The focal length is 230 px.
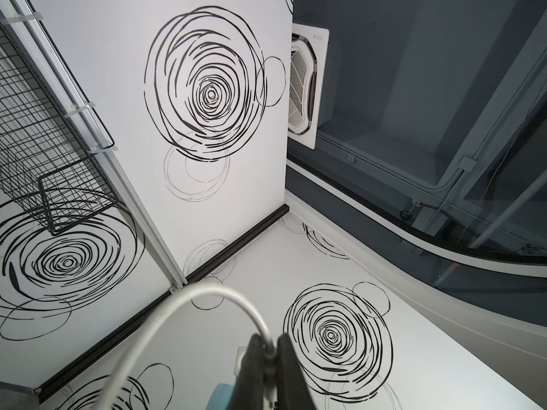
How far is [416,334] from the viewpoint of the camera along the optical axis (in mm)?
708

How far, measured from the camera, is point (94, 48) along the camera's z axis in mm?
369

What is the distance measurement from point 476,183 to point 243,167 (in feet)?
5.84

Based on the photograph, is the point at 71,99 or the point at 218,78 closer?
the point at 71,99

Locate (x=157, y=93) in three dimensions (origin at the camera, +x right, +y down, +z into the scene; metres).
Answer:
(-0.237, -0.213, 0.465)

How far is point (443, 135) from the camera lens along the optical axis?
176.7cm

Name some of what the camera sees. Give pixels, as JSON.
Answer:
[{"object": "white cable", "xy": [212, 289]}]

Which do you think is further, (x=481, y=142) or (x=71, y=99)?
(x=481, y=142)

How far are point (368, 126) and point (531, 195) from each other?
1.20 metres

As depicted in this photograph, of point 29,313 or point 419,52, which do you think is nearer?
point 29,313

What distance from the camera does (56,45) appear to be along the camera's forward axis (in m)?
0.34

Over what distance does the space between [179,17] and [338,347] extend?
85.3 cm

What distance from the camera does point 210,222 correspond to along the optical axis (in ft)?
2.50

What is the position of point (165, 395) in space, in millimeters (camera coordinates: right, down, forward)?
(-293, 485, 611)

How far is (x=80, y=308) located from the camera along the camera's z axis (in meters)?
0.58

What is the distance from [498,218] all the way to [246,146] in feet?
5.97

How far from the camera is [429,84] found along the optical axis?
1.64 m

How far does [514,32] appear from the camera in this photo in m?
1.24
